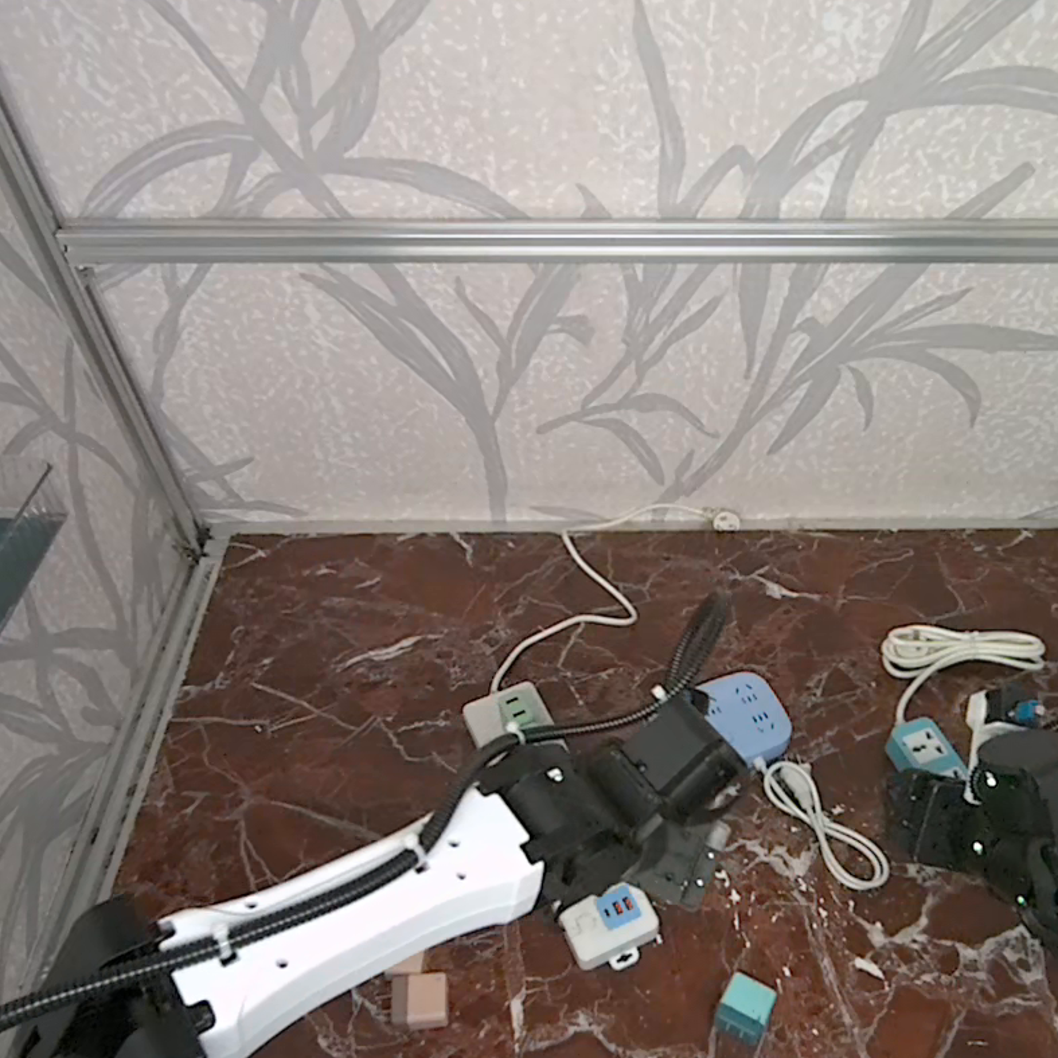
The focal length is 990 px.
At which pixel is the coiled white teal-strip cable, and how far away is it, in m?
(913, 651), 1.099 m
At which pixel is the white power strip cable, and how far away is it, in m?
(581, 624), 1.150 m
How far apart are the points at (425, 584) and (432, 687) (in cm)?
15.8
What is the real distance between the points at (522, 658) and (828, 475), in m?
0.451
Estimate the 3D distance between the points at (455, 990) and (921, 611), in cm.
67.1
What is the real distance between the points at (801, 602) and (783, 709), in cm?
18.4
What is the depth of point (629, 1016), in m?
0.870
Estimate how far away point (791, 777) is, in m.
1.004
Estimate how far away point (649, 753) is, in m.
0.603
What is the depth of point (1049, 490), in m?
1.263
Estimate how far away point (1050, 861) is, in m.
0.626
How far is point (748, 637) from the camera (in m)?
1.145
